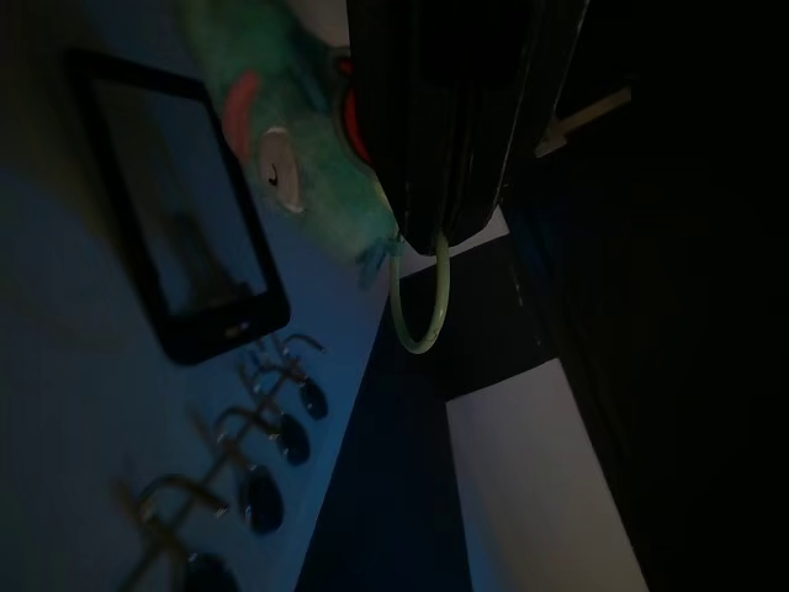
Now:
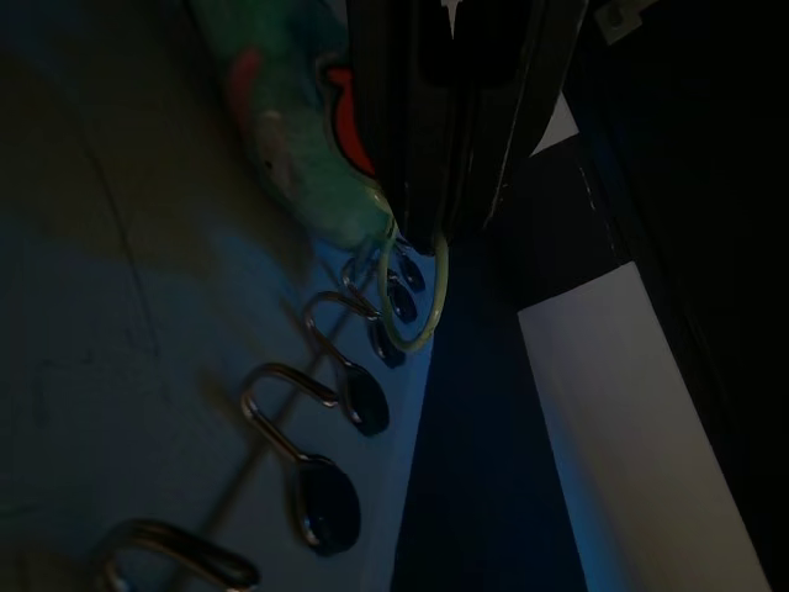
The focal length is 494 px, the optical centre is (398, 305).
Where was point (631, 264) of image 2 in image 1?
[556, 360]
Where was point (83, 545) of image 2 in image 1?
on the gripper
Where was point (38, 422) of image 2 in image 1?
on the gripper
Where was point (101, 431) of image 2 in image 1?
out of view
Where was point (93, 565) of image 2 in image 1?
on the gripper
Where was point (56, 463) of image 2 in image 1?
on the gripper
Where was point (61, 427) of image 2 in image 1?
on the gripper
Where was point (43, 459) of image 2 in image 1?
on the gripper
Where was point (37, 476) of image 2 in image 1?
on the gripper
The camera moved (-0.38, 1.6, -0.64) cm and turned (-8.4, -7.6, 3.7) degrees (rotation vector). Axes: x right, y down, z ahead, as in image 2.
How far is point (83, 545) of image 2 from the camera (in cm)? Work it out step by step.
In image 1: it moves with the camera, so can't triangulate
Depth ≈ 7.6 cm
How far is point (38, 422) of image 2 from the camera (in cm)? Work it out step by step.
In image 1: it moves with the camera, so can't triangulate
Depth ≈ 7.7 cm
